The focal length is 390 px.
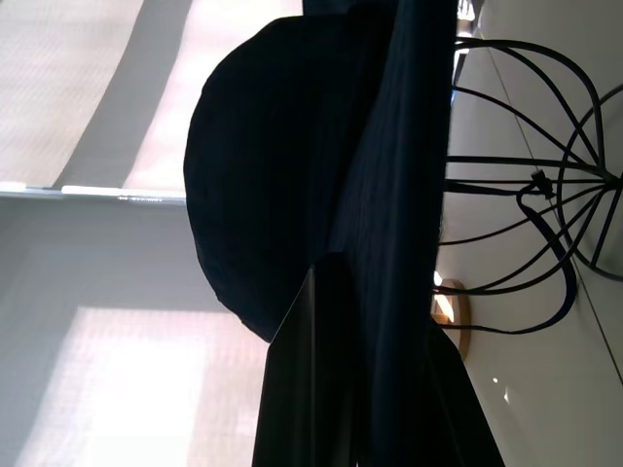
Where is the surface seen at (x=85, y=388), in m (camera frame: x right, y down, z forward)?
(-0.513, 0.347, 0.861)

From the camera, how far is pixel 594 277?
26.9 centimetres

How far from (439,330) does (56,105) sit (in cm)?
126.8

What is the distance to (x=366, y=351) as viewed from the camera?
0.06 meters

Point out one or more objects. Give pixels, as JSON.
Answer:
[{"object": "hat stand", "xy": [530, 161]}]

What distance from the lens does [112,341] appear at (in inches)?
35.29

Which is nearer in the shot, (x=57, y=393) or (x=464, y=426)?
(x=464, y=426)

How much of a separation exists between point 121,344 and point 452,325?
74.7 cm

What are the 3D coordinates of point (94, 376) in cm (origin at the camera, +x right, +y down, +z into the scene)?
(-49.5, 32.2, 86.9)

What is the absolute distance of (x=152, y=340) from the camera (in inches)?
35.25

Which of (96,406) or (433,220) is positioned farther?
(96,406)

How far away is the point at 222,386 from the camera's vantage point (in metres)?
0.86

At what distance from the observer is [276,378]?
0.06 metres

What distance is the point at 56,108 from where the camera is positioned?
1043mm

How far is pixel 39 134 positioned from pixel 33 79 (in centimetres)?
16.3

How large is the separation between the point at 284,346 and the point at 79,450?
1002 mm

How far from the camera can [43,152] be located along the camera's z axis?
1.03 meters

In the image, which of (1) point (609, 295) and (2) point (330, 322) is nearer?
(2) point (330, 322)
